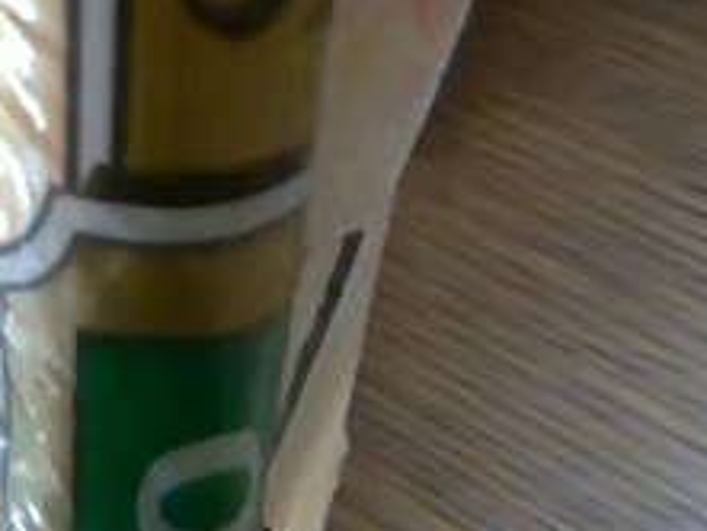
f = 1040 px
the spot at pixel x=439, y=193 minus the pack at pixel x=145, y=113 depth (mm): 67
straight-line distance the spot at pixel x=433, y=196 to the pack at pixel x=145, y=113 (mm): 69
the spot at pixel x=449, y=366 z distance from camera (mm): 118
Distance (the spot at pixel x=449, y=366, the spot at pixel x=583, y=276) (mm): 18
estimated depth of the spot at pixel x=433, y=196 (mm): 110
